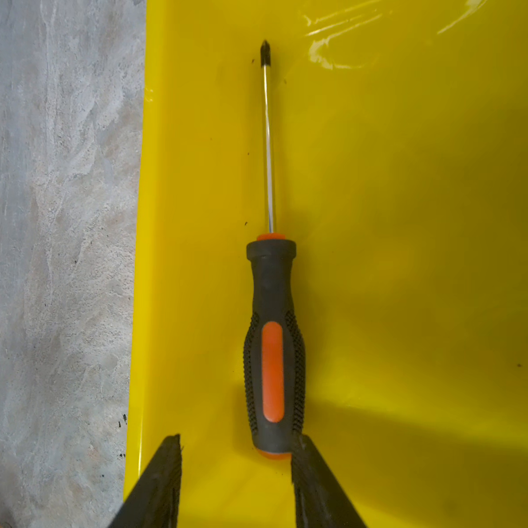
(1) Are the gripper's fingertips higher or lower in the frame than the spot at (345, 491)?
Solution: higher
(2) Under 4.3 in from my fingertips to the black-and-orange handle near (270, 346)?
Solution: yes
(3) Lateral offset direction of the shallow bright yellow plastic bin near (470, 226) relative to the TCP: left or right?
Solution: right
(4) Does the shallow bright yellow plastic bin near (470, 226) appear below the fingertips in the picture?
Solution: no
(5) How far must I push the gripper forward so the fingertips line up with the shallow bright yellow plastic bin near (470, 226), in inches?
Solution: about 2.2 in
